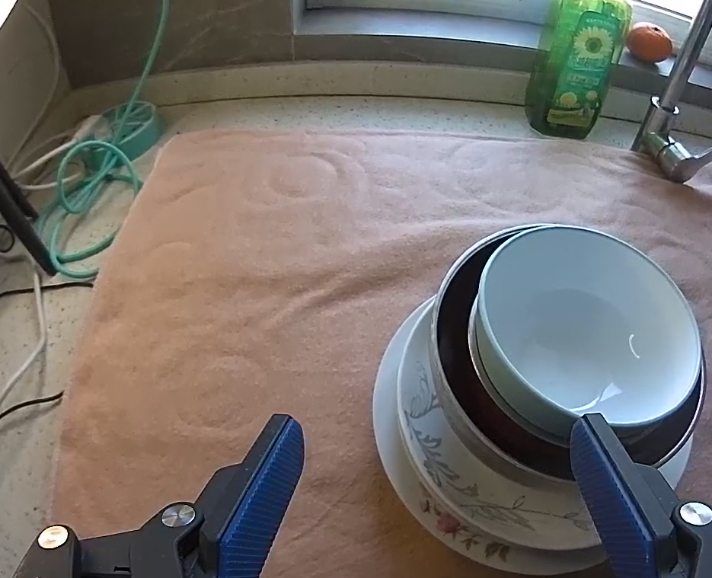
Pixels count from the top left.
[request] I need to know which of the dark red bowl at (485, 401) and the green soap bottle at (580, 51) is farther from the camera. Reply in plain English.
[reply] That would be the green soap bottle.
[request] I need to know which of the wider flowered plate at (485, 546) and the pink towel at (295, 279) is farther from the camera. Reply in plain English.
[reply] That would be the pink towel.
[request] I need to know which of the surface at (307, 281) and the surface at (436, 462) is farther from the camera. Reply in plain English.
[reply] That would be the surface at (307, 281).
